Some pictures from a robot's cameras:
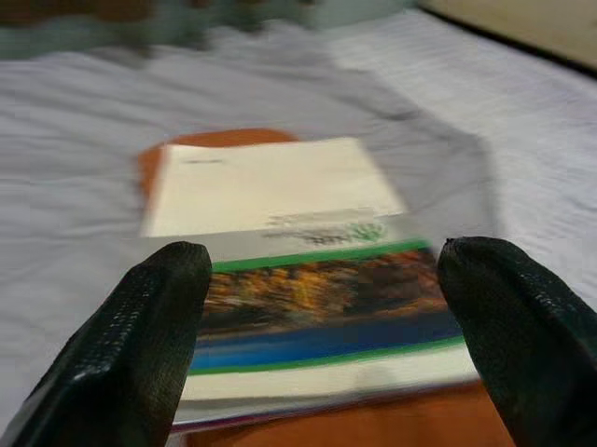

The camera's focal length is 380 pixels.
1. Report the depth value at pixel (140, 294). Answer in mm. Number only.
69
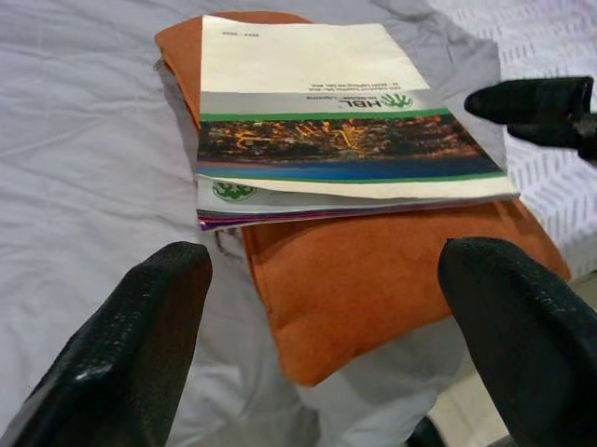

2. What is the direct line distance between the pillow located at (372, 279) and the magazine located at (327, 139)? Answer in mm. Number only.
108
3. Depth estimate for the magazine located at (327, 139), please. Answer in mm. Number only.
270
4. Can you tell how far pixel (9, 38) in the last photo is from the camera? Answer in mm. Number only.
535
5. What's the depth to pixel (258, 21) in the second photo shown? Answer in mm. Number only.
462
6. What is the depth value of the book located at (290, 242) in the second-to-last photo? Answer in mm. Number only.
277
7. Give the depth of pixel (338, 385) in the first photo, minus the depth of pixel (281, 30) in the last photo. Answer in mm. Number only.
-212
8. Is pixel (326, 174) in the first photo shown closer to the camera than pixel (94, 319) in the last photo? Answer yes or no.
No.
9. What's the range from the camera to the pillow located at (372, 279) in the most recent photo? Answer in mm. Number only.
221
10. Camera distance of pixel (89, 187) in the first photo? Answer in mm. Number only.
528
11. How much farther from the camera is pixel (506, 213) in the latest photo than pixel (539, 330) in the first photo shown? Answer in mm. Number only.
197
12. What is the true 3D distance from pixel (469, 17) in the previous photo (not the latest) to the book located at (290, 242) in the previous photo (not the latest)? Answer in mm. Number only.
1021
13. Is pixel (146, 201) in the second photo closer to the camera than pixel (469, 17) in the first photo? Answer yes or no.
Yes.
